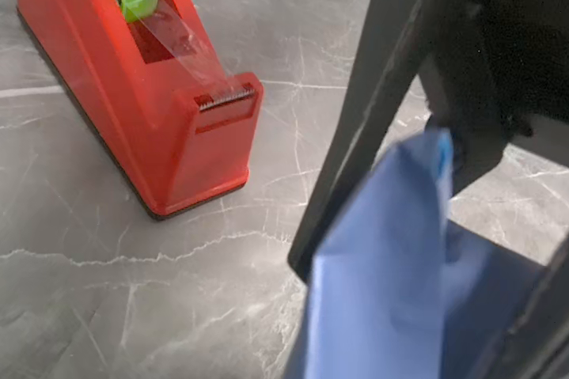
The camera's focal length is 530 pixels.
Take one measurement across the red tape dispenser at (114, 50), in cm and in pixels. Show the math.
Physical span ≈ 7.6 cm
Opposite edges: (66, 82), (190, 0)
Span in pixels = √((190 - 66)² + (82 - 0)²) = 149 px
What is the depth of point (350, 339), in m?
0.10
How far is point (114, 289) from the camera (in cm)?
24.4
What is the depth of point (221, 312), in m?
0.26
